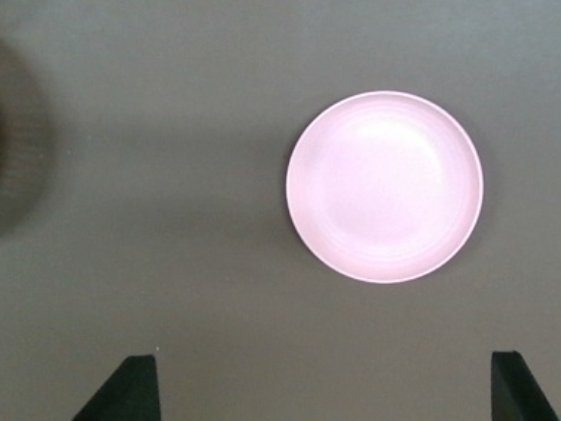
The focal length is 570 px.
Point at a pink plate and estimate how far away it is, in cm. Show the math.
Pixel: (383, 170)
Opposite edges: (316, 118), (453, 255)
Apparent size = sqrt((453 - 316)^2 + (255 - 118)^2) = 194 px
True size: about 19.5 cm
Depth = focal length * true size / apparent size = 570 * 19.5 / 194 = 57.3 cm
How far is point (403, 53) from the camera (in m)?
0.565
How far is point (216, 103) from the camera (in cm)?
58.3
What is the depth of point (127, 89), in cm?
58.5
